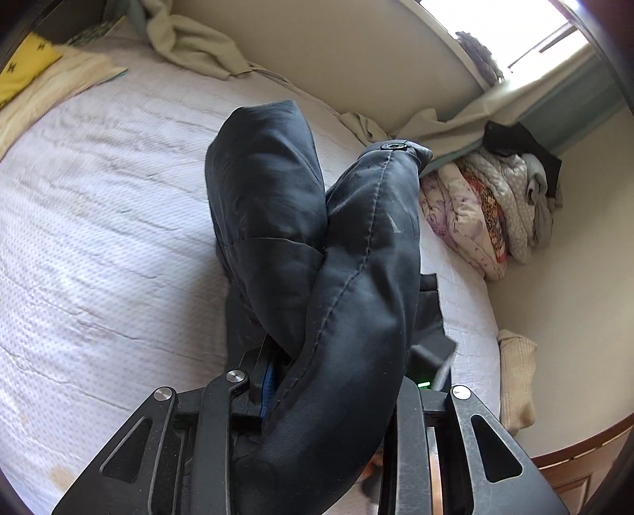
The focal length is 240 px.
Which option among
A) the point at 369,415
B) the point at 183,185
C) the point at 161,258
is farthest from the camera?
the point at 183,185

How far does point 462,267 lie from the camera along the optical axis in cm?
74.3

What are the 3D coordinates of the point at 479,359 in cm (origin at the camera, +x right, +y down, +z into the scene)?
(49.0, 26.0, 54.4)

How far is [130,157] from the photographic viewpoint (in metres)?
0.26

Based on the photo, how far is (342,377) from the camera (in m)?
0.07

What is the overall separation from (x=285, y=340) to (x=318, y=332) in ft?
0.06

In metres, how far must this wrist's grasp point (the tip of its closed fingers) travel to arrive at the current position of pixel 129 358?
0.18

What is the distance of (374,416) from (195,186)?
0.35m

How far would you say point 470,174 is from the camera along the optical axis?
0.69 m

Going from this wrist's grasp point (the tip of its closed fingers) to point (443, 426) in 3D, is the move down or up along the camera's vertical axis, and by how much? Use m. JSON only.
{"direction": "down", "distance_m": 0.020}

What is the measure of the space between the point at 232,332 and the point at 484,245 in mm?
837

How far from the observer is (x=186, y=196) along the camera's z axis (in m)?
0.30

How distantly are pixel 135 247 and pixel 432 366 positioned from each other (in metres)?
0.32

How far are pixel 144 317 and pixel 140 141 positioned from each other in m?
0.28

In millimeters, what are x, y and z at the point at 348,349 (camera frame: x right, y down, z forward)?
(12, 25, 71)

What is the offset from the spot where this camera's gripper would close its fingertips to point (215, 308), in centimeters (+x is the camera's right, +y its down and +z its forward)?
(-10.5, 1.0, 12.9)

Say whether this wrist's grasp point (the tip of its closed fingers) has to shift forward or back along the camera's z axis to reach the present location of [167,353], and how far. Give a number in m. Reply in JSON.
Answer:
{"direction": "forward", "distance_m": 0.073}

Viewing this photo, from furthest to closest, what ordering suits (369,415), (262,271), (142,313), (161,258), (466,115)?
(466,115) → (161,258) → (142,313) → (262,271) → (369,415)

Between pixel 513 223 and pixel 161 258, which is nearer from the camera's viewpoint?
pixel 161 258

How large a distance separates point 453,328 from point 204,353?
1.854 feet

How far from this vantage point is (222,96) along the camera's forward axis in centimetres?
42.9

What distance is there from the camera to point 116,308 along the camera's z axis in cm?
18.8

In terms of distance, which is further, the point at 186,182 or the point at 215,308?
the point at 186,182

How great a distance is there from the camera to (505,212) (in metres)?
0.61

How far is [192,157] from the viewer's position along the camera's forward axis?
329mm

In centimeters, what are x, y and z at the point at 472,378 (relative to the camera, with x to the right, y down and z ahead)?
(42.2, 28.2, 48.2)
